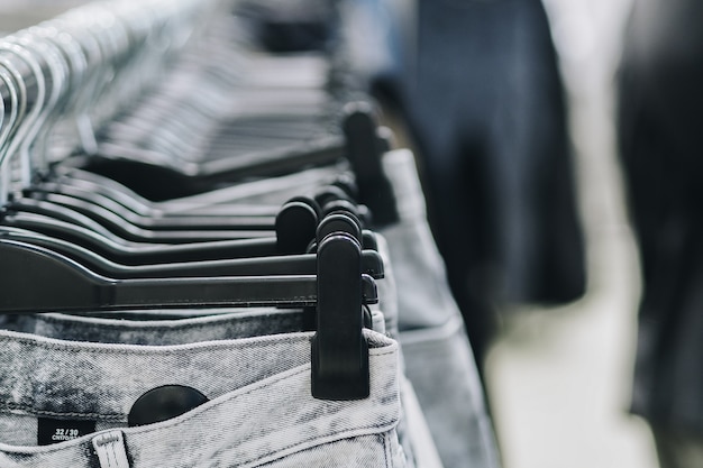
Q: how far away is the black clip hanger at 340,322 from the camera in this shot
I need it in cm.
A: approximately 54.5cm
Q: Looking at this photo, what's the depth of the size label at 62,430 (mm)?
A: approximately 584mm
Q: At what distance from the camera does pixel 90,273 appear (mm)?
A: approximately 570mm
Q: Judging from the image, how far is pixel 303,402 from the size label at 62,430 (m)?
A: approximately 0.117m
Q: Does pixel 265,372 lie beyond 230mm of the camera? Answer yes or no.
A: yes
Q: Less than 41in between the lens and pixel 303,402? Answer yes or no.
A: yes
